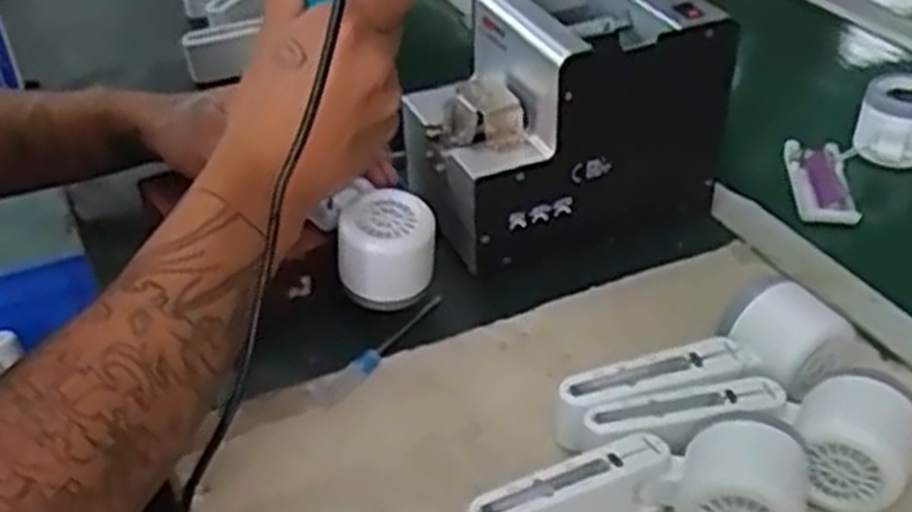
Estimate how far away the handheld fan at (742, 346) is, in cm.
54.1
